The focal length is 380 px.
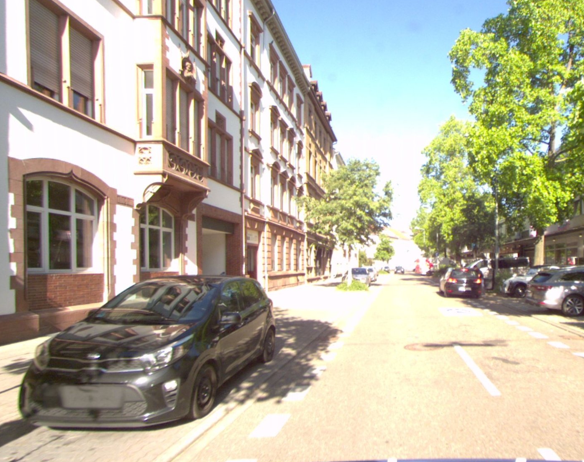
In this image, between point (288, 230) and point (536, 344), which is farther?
point (288, 230)

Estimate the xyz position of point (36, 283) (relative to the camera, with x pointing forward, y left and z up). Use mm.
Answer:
(9842, 5202, -1197)

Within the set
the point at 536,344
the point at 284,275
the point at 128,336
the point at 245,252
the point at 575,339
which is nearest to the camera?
the point at 128,336

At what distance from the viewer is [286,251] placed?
87.0 feet

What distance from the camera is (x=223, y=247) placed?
2007 centimetres

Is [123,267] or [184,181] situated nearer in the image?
[123,267]

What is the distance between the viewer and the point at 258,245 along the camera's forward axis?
2249 centimetres

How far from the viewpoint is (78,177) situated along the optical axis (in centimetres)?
1099

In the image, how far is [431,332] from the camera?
8732 millimetres

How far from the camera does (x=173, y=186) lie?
13499 mm

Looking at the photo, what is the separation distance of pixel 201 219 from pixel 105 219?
15.5 ft

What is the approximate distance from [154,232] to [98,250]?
489 centimetres

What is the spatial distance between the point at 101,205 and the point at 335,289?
16.1m

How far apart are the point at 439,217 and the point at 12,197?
4024 cm

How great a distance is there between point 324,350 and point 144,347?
4385 millimetres

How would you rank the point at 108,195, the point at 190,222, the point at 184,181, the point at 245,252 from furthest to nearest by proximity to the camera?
the point at 245,252 > the point at 190,222 > the point at 184,181 > the point at 108,195

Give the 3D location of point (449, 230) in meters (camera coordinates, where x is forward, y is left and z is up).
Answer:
(40.23, -17.77, 0.24)

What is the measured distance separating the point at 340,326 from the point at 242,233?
9.90 m

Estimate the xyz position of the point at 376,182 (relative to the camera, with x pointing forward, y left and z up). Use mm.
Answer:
(22056, -5050, 2827)

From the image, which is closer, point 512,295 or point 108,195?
point 108,195

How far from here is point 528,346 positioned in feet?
22.0

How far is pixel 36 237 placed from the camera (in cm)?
1128

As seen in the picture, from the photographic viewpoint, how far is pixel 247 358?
221 inches
